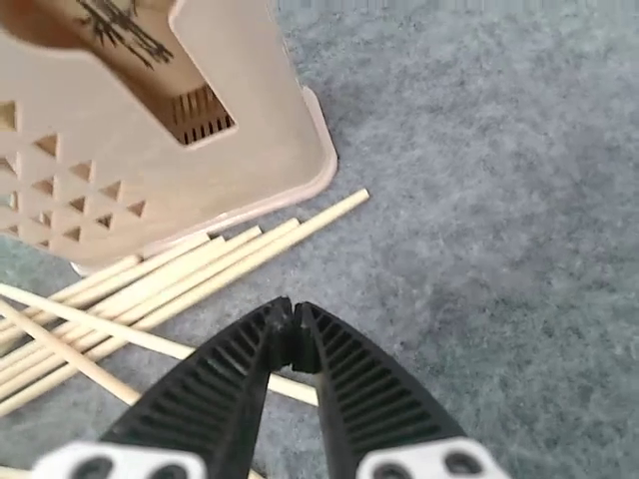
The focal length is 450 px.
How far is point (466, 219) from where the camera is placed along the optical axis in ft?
0.605

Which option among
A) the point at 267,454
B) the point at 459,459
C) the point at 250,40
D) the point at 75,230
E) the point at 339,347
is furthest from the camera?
the point at 75,230

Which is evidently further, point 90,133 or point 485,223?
point 485,223

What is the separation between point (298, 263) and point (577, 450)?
121mm

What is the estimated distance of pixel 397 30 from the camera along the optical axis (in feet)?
0.785

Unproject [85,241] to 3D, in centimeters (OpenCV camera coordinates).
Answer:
(-10.8, 0.1, 20.0)

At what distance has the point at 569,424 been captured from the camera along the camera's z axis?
14.5 cm

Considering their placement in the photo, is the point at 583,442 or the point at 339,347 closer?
the point at 339,347

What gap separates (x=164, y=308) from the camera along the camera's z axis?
201mm

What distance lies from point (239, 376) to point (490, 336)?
0.332 feet

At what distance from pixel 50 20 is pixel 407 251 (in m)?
0.142

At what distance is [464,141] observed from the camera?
20.0cm

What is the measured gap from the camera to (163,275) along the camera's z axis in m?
0.208

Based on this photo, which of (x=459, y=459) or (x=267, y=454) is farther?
(x=267, y=454)

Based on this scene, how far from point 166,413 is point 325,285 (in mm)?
110

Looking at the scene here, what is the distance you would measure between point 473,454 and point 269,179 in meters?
0.144

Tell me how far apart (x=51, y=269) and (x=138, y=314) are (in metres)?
0.069

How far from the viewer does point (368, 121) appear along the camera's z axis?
21.9cm

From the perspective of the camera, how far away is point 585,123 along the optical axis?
18.8 cm

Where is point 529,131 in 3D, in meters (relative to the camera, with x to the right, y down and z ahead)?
(0.086, -0.047, 0.193)

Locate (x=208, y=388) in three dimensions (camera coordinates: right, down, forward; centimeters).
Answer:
(-2.5, 3.1, 9.3)

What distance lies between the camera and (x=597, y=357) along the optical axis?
5.94 inches

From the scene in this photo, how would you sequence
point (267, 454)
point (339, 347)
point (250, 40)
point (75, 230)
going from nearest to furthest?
point (339, 347) → point (250, 40) → point (267, 454) → point (75, 230)
